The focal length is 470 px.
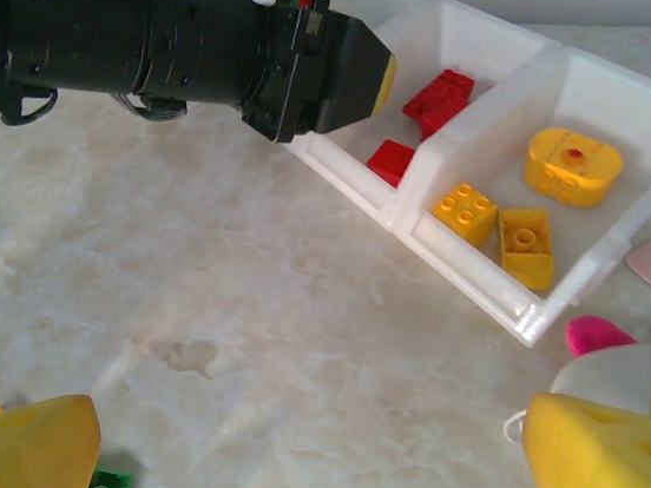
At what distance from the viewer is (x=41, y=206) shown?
466 mm

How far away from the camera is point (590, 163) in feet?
1.101

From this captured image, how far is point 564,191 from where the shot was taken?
0.347 m

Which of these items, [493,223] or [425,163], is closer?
[425,163]

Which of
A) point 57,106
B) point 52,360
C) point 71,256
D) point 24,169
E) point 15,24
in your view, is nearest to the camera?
point 15,24

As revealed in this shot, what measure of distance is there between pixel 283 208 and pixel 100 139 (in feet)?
0.826

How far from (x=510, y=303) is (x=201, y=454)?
22.3 cm

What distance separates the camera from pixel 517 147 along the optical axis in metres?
0.368

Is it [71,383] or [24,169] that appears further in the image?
[24,169]

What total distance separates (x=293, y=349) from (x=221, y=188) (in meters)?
0.180

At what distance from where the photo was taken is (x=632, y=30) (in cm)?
45.2

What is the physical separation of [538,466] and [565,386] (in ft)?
0.562

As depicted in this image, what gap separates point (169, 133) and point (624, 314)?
440mm

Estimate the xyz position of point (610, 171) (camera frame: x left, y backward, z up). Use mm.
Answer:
(-200, -330, 51)

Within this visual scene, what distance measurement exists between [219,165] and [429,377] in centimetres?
27.8

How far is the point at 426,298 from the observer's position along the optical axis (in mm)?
340

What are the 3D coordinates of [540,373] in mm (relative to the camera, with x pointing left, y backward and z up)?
(-137, -298, -82)

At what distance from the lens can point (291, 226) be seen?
39.5cm

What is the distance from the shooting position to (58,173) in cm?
49.0

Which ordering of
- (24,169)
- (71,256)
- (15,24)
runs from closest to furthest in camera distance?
(15,24), (71,256), (24,169)

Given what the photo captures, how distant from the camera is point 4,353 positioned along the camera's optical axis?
14.84 inches

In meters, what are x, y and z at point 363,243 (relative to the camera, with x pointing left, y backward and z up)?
(-0.030, -0.374, 0.001)

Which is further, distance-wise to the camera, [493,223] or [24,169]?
[24,169]
